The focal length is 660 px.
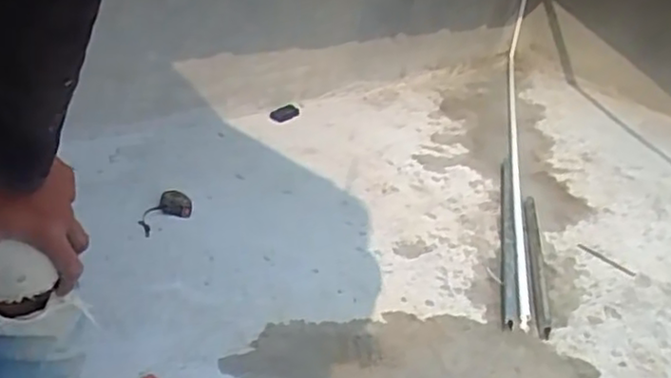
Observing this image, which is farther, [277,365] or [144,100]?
[144,100]

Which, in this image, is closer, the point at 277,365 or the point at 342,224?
the point at 277,365

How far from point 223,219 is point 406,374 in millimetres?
613

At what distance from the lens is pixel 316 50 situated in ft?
7.210

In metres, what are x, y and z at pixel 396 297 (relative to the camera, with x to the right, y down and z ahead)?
(0.130, 0.231, 1.407)

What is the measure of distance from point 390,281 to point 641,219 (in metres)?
0.869

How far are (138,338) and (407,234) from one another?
713 mm

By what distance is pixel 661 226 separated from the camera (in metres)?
1.850

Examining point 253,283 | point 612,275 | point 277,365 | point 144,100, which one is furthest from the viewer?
point 144,100

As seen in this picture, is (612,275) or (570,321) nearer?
(570,321)

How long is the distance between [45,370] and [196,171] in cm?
106.7

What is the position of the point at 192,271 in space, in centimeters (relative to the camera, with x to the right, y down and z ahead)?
(-29.9, 17.2, 138.7)

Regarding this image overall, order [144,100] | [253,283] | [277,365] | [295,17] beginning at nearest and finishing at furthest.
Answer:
[277,365]
[253,283]
[144,100]
[295,17]

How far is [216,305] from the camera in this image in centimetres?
131.0

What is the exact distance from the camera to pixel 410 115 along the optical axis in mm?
2336

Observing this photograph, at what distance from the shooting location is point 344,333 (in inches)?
50.47

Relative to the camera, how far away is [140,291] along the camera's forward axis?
130.0cm

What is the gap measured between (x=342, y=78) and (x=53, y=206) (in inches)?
71.51

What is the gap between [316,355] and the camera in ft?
4.001

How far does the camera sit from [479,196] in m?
1.893

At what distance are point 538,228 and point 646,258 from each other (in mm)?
296

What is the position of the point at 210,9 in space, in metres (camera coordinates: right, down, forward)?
(-0.362, -0.519, 1.922)

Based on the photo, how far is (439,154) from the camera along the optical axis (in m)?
2.073
